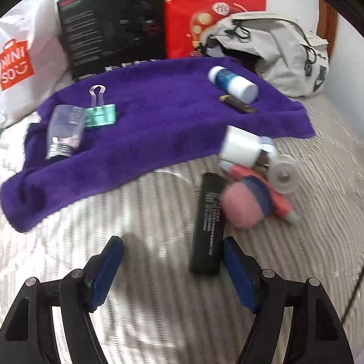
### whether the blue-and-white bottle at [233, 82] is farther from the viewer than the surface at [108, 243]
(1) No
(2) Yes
2

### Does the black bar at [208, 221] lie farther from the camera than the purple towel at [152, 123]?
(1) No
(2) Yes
1

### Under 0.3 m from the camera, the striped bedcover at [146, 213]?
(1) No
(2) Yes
2

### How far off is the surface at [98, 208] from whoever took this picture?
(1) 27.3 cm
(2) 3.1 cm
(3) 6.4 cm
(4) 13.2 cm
4

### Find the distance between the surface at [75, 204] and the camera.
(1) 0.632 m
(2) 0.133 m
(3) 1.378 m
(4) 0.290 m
2

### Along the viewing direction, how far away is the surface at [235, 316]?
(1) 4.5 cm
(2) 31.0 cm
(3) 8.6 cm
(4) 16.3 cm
3

